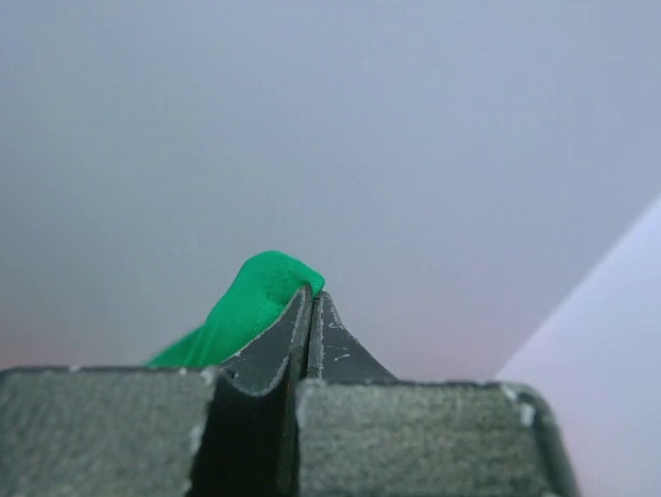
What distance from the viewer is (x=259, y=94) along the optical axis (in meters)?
0.46

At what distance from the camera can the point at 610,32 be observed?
536mm

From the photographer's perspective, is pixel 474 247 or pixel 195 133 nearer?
pixel 195 133

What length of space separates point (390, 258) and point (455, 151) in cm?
19.1

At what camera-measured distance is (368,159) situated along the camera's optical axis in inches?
21.52

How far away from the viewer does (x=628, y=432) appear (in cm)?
77.6

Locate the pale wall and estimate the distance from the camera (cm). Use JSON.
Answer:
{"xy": [334, 119], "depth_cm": 50.0}

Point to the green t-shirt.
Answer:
(272,288)

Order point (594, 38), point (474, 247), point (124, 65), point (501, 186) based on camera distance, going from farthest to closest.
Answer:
point (474, 247) > point (501, 186) > point (594, 38) > point (124, 65)

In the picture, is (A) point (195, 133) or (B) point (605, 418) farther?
(B) point (605, 418)

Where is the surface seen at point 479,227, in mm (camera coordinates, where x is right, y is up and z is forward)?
(247, 35, 686)

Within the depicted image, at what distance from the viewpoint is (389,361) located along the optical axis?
0.84 metres

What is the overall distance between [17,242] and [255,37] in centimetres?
35.4

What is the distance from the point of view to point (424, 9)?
0.45 meters

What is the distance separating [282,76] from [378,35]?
116 millimetres

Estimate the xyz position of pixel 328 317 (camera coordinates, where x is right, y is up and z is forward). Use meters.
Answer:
(0.000, -0.019, 0.114)

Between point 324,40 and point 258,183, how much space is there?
18.1 cm

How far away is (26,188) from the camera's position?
44.2 cm

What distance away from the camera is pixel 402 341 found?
812 mm
